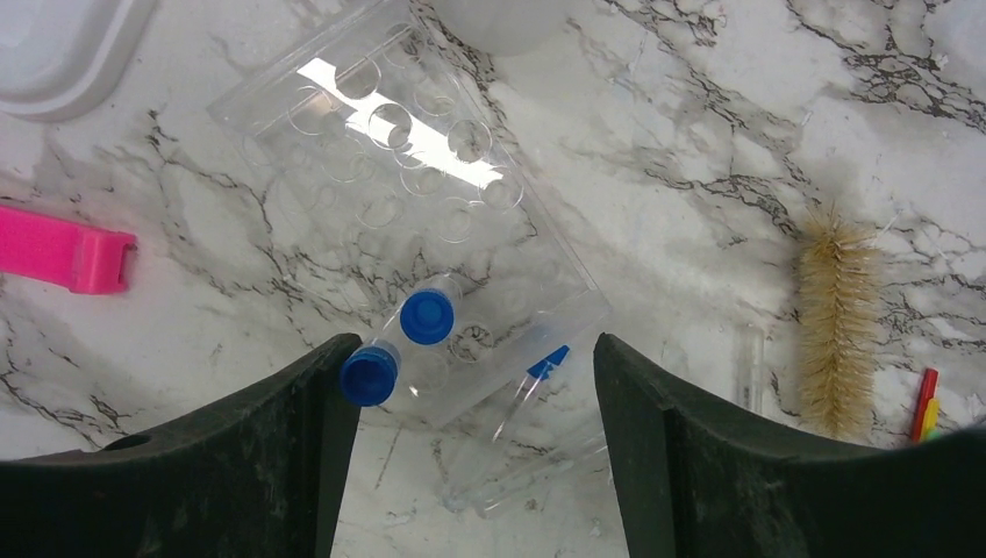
When the white lid and the blue cap at column 426, row 310 are slid together sideways, which edge of the blue cap at column 426, row 310 makes contact, right or left?
[a] left
[b] right
-> [a]
Cutting a taut straight cable from the camera to each object, which object, the white lid or the blue cap at column 426, row 310, gets the shorter cable?
[a] the white lid
[b] the blue cap
-> [b]
Comparing closeness to the camera, which of these claims is a mistake: the white lid is nearer or the blue cap at column 426, row 310 is nearer?
[a] the white lid is nearer
[b] the blue cap is nearer
-> [a]
After turning the printed photo 180 degrees, which side of the white lid is the blue cap at column 426, row 310 on, right or left?
[a] left
[b] right
-> [a]
